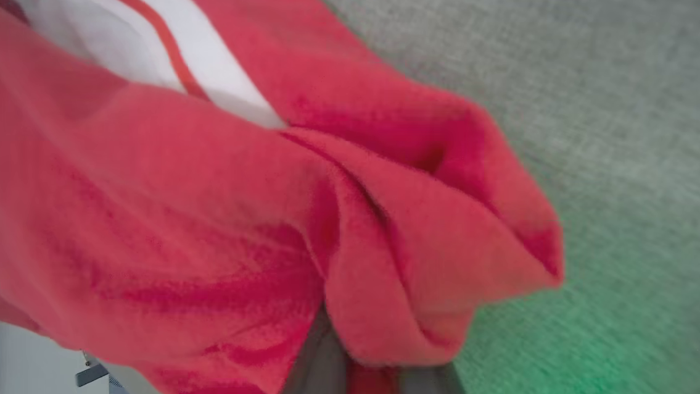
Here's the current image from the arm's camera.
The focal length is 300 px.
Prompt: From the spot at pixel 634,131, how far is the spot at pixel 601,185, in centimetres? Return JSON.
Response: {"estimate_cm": 1.2}

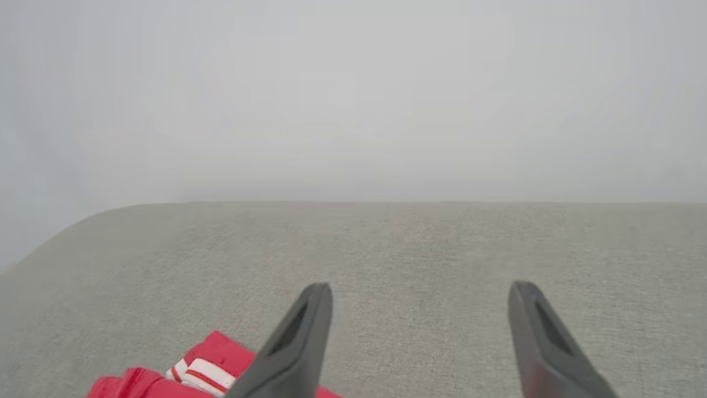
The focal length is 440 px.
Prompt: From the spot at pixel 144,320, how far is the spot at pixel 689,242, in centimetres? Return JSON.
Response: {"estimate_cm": 49.8}

